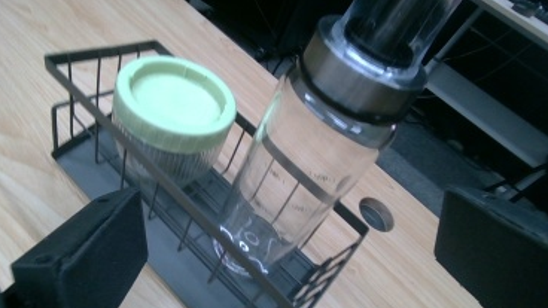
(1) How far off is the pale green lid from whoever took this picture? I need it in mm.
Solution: 209 mm
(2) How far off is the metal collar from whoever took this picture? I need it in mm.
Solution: 115 mm
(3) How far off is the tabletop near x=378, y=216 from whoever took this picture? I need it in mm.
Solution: 392 mm
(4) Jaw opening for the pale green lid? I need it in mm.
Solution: 73 mm
